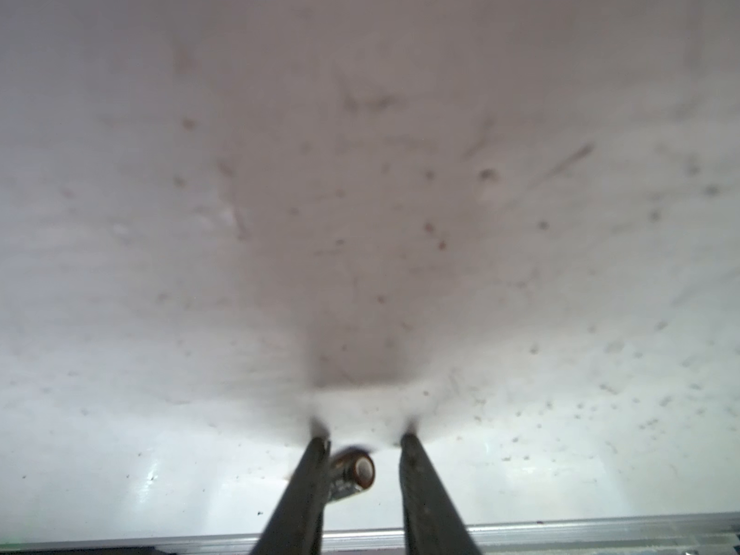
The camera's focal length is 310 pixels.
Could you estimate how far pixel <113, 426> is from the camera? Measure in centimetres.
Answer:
8.2
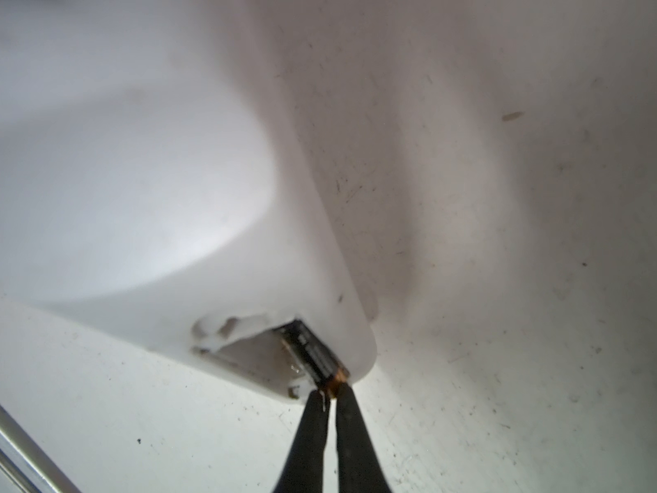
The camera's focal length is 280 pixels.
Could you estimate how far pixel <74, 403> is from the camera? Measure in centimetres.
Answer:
14.8
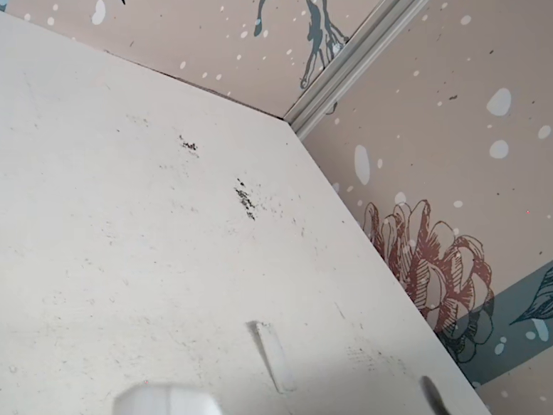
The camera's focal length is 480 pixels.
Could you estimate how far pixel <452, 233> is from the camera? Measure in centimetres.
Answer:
80.5
